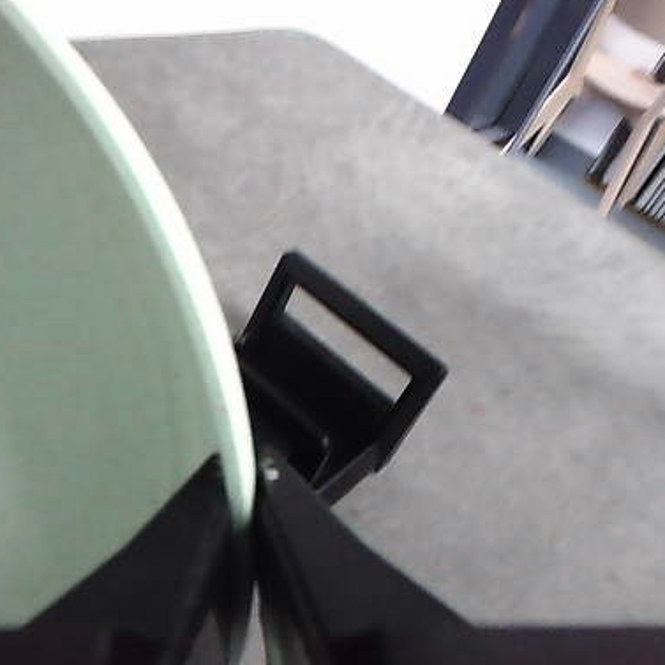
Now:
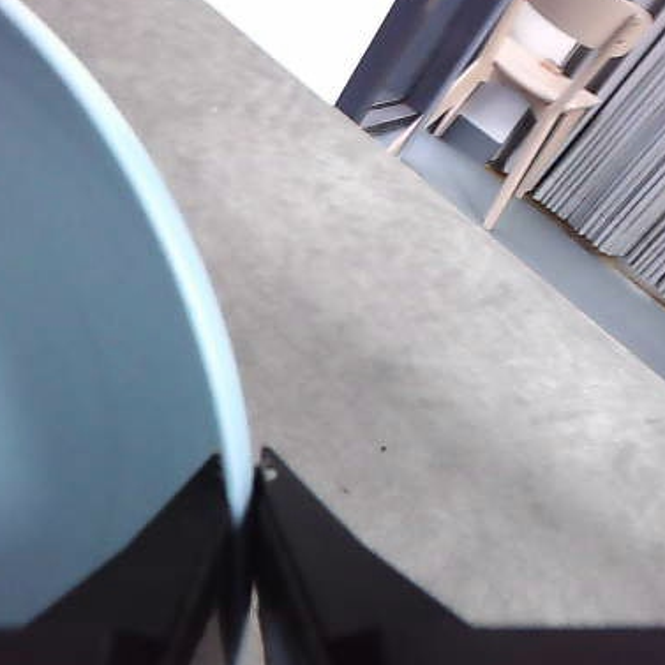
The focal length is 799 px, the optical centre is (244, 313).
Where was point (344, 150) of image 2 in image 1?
[466, 153]
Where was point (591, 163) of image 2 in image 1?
out of view
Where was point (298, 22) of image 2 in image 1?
[404, 54]
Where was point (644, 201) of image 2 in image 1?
out of view
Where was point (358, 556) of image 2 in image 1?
on the gripper
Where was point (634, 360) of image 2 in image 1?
out of view
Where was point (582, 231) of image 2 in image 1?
out of view
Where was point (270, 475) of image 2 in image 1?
on the gripper
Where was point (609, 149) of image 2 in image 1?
out of view
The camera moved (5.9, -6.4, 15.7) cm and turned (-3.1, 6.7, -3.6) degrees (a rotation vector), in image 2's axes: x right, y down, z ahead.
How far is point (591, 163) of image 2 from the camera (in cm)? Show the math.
Same point in image 1: out of view, so can't triangulate
Depth ≈ 302.7 cm
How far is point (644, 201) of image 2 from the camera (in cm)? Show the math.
Same point in image 1: out of view, so can't triangulate
Depth ≈ 295.3 cm
